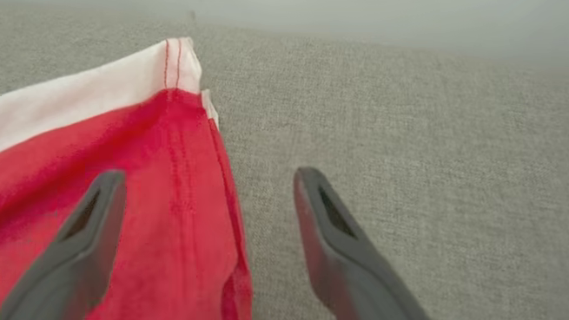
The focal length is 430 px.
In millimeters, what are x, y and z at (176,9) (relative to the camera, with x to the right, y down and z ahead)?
(-94, -133, 363)

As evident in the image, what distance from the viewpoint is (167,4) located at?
1.186 feet

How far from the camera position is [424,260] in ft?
0.58

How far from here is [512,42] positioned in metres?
0.36

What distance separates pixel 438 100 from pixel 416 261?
91 millimetres

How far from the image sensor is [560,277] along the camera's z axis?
18.1 cm

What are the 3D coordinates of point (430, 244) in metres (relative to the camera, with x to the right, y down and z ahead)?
(0.057, 0.033, 0.183)

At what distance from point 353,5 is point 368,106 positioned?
0.16 meters

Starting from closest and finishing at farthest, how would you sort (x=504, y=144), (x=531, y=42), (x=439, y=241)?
(x=439, y=241), (x=504, y=144), (x=531, y=42)

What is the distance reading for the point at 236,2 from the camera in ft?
1.16

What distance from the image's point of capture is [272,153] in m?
0.20

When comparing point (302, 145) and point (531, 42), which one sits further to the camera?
point (531, 42)

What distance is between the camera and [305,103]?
218 mm

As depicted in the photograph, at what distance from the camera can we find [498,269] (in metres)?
0.18

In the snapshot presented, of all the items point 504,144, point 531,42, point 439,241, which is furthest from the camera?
point 531,42

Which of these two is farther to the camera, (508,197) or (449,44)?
(449,44)

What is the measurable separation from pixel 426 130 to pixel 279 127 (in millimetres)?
71

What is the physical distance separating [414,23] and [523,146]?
16.3cm

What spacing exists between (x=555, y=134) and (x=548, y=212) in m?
0.05

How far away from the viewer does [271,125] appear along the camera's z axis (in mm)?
213

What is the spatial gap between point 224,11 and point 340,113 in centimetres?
19.4

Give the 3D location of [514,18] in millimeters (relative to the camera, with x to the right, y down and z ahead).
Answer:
(172, -107, 342)
